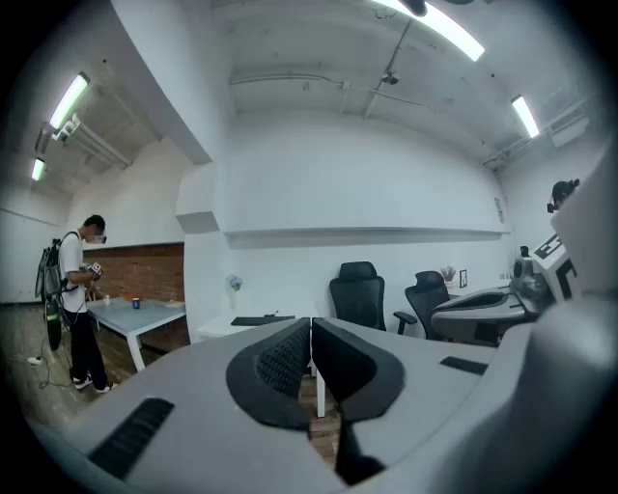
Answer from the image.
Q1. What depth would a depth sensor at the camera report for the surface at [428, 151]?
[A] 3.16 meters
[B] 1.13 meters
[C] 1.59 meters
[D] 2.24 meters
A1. [C]

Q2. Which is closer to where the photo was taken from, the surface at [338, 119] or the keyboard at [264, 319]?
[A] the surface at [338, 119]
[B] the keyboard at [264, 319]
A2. [B]

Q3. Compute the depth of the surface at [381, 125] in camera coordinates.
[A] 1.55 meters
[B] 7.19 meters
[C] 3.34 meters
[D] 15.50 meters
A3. [A]

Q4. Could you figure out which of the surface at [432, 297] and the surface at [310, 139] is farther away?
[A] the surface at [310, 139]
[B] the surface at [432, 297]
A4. [A]

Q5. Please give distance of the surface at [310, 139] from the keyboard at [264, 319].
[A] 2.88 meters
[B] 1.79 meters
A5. [B]

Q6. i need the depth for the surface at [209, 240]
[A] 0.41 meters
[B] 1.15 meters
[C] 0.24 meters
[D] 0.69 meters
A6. [B]

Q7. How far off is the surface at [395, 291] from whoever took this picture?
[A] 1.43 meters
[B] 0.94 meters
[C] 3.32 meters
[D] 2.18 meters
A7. [A]

